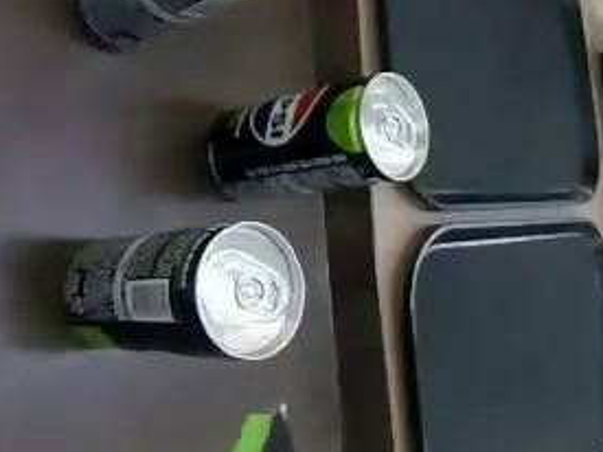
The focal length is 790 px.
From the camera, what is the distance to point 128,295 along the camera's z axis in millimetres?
315

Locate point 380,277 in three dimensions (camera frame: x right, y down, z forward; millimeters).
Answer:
(53, 35, 531)

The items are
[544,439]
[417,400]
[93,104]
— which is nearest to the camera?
[93,104]

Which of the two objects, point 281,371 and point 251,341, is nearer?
point 251,341

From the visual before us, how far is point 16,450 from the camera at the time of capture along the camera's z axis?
0.344m

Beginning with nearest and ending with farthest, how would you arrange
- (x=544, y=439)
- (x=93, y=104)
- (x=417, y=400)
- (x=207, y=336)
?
(x=207, y=336), (x=93, y=104), (x=417, y=400), (x=544, y=439)

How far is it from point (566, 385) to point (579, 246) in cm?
13.9

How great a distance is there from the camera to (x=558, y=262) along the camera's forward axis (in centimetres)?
71.4

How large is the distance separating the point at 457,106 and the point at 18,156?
365 mm

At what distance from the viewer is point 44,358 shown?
36.0 centimetres

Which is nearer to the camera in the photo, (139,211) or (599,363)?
(139,211)

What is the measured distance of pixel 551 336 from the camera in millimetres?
694

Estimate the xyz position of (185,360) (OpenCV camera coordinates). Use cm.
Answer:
(-6.3, 7.1, 41.5)

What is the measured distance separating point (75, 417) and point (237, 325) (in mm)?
127

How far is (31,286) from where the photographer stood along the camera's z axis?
35.8cm

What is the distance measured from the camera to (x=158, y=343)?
1.036ft

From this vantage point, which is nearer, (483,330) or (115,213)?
(115,213)

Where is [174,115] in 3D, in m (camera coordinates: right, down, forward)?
(-0.070, -0.059, 0.422)

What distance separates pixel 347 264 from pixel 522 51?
1.052 feet

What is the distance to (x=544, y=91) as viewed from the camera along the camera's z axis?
72.0 cm

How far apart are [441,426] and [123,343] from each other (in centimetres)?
30.3

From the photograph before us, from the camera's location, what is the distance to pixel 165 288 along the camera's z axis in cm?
29.6

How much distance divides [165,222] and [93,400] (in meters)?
0.099
